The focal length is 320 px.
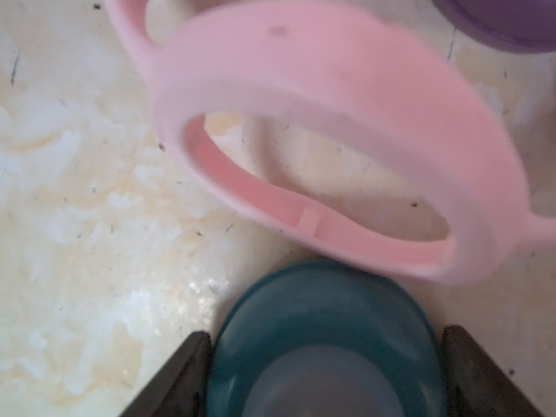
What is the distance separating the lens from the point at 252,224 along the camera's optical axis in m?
0.10

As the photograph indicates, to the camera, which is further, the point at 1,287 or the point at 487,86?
the point at 1,287

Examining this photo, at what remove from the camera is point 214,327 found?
0.358 ft

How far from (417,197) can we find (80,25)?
11.5 centimetres

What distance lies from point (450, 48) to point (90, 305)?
134 mm

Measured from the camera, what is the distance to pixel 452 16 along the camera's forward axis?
81mm

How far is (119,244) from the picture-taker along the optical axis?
111 millimetres

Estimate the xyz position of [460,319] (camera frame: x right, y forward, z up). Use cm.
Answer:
(5.6, 9.5, -3.1)

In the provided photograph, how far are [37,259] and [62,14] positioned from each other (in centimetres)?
7.2

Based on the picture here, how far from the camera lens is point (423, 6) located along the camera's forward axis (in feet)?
0.28

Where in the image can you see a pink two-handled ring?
(334, 129)

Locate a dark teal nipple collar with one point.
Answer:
(326,370)

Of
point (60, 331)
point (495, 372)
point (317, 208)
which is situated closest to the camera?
point (495, 372)

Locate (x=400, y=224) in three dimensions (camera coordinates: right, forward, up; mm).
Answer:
(37, 94, -4)

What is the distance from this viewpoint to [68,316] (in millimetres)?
117

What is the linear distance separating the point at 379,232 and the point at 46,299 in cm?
10.8

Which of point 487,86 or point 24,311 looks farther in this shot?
point 24,311

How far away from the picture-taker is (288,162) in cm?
9.8

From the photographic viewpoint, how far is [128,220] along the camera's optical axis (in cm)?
11.0
